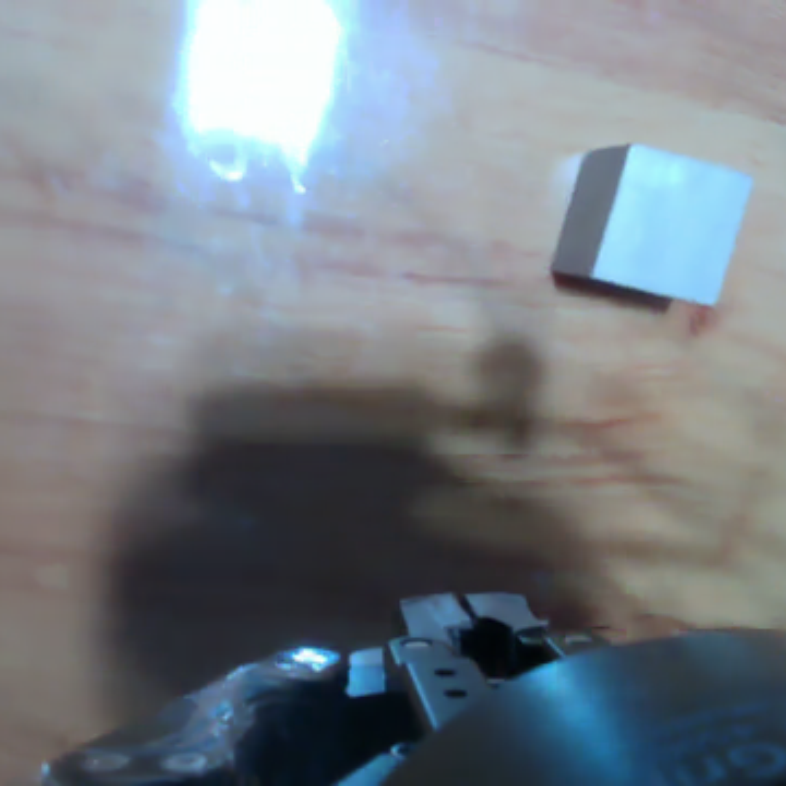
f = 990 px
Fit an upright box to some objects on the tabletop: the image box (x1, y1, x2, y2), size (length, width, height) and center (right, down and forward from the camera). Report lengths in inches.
- white cube: [552, 144, 751, 306]; [2.1, 2.0, 1.9]; [3.8, -2.6, 15.8] in

